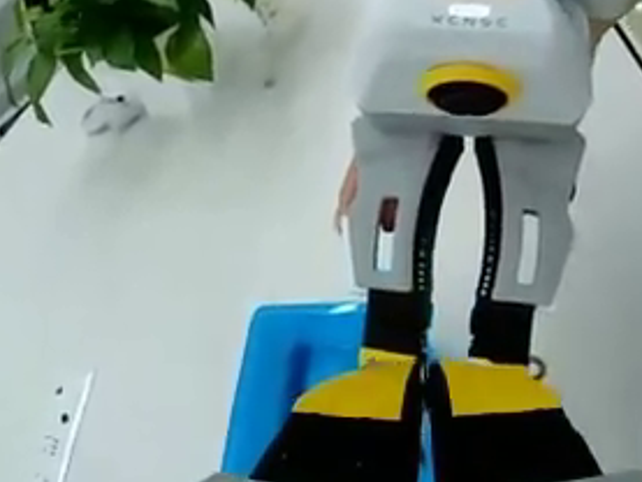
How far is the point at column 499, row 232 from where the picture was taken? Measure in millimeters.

161 millimeters

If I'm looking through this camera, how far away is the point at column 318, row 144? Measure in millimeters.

518 millimeters

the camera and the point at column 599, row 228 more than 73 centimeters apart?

no

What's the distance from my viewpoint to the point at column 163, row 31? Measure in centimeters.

51.7 centimeters

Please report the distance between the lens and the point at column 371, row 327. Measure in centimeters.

17.2 centimeters

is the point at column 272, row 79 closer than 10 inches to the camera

no

